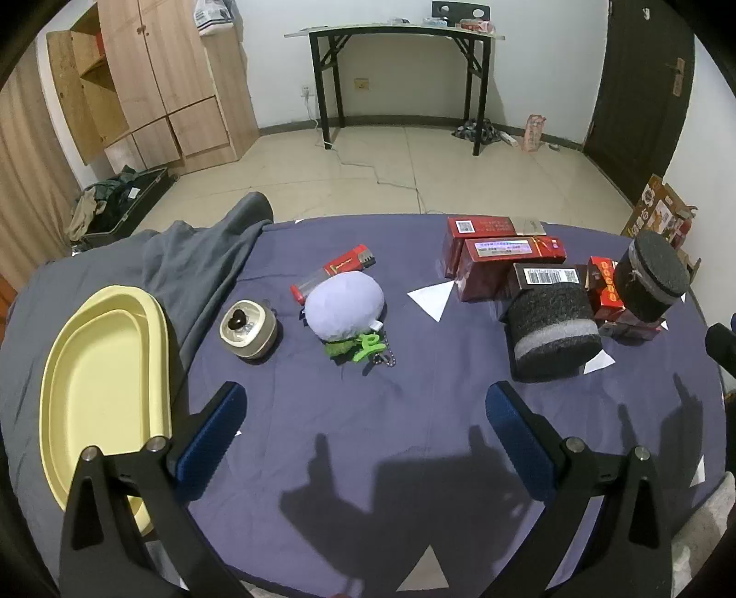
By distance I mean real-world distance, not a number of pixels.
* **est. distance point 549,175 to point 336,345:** 1710 mm
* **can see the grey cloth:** Y
